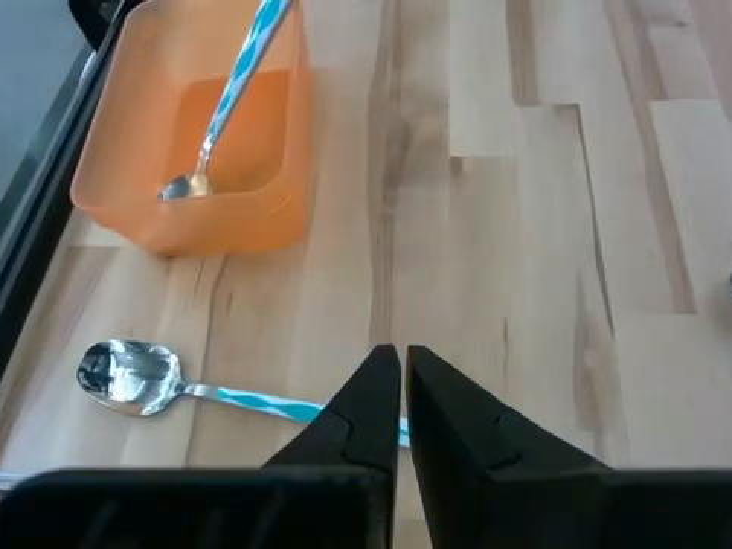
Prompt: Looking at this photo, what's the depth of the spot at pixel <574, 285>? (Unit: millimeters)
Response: 279 mm, roughly.

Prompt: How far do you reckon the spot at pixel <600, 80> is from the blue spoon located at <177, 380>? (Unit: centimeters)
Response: Best guess: 34.1 cm.

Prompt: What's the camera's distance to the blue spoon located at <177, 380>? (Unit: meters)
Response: I'd estimate 0.276 m.

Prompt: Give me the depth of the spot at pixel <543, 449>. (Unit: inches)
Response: The spot at pixel <543, 449> sits about 2.5 in away.

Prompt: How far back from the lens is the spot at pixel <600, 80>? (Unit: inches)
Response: About 13.7 in.

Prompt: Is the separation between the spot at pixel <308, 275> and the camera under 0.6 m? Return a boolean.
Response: True

